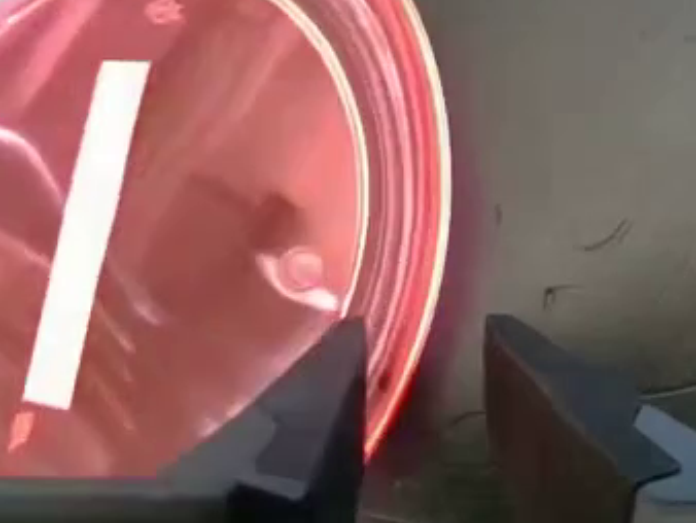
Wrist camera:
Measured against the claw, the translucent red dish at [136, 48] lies left.
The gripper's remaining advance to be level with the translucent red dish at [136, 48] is 0.057 m.
